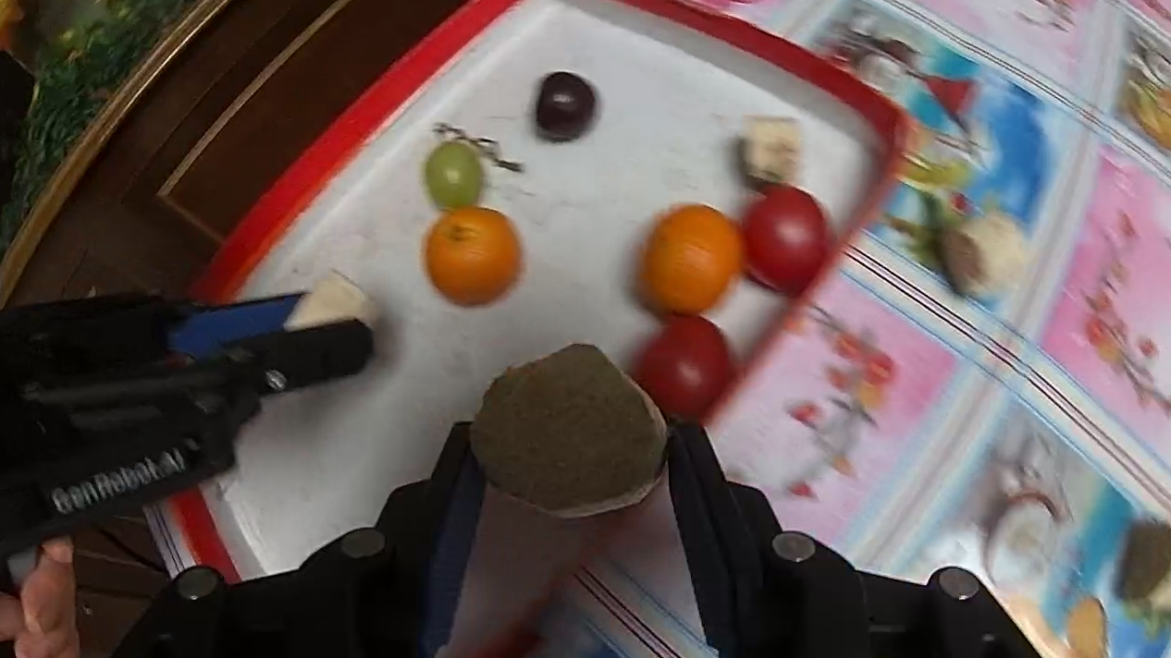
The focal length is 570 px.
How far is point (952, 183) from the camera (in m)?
0.181
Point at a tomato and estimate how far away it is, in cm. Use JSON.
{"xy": [788, 236], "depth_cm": 16.3}
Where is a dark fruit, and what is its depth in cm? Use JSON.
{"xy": [567, 103], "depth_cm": 21.0}
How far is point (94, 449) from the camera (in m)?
0.080
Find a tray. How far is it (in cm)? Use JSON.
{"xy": [674, 73], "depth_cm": 23.1}
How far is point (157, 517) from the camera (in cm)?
19.9
